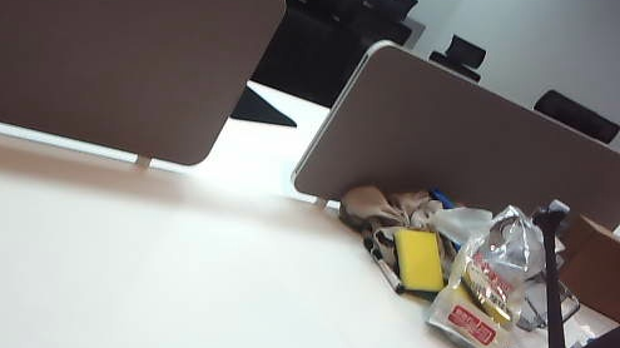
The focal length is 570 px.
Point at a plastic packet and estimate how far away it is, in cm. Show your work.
Position in the image: (479, 306)
Edges: (453, 261), (524, 296)
Size in the image = √((524 - 453)² + (296 - 261)²) = 79 px
Real size ≈ 13.1 cm
Distance from the camera = focal length × real size / size in the image = 570 × 13.1 / 79 = 94.5 cm
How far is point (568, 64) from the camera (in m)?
4.60
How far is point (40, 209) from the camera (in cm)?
68.9
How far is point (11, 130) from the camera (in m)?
0.82
